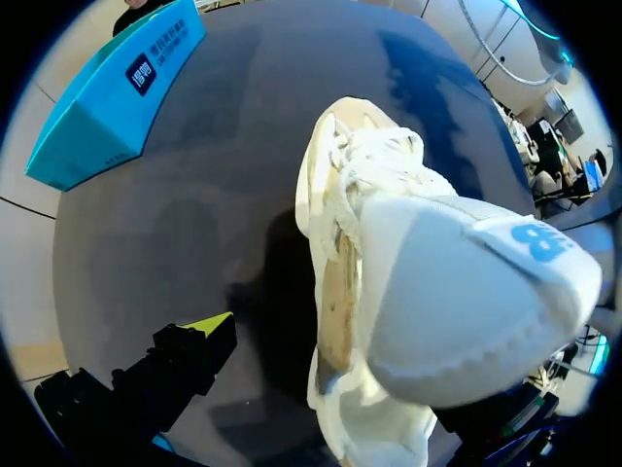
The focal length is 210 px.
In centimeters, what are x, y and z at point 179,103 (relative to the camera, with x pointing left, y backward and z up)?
(18.6, -20.3, 19.3)

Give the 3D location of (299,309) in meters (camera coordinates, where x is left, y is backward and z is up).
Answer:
(0.008, -0.169, -0.061)

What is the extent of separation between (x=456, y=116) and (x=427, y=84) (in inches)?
2.85

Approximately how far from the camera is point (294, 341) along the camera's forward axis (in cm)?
16.5

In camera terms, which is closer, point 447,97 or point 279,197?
point 279,197

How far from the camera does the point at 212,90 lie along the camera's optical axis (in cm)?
20.6

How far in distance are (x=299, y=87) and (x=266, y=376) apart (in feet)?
1.058

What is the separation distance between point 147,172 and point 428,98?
1.304 feet

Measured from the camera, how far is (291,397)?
155 mm

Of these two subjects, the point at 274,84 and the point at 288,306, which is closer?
the point at 288,306

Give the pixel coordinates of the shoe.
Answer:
[335, 321]

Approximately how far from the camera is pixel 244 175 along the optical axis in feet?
0.611

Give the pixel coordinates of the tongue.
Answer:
(466, 302)

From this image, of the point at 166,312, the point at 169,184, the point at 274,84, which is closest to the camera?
the point at 166,312

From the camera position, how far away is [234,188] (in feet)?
0.604

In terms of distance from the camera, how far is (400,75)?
0.221 m

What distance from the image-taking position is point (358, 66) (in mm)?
219

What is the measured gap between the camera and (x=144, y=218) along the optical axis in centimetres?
17.7

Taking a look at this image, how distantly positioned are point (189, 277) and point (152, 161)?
0.157 meters
